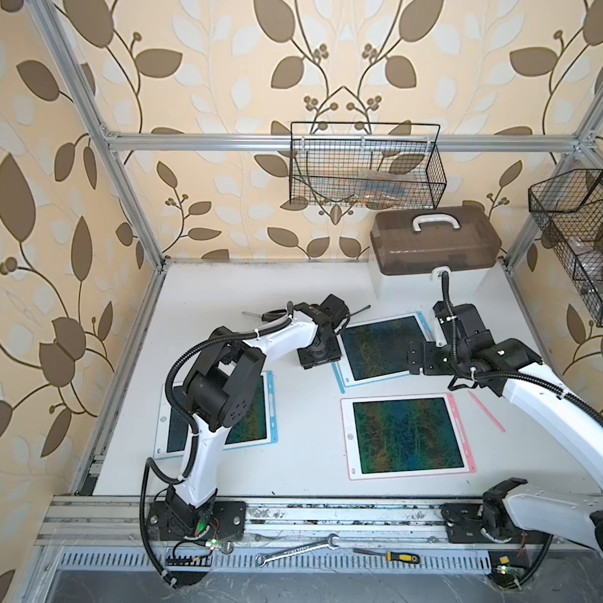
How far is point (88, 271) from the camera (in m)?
0.91
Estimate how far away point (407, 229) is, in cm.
101.8
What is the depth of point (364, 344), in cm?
102.8
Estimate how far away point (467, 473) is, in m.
0.82
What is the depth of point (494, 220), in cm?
113.1
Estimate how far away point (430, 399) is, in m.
0.93
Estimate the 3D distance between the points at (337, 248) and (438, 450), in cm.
67.8
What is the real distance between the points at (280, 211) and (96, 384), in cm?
68.6
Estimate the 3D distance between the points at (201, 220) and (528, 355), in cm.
94.2
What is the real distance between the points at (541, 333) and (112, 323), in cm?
124.1
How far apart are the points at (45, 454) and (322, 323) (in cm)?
63.8
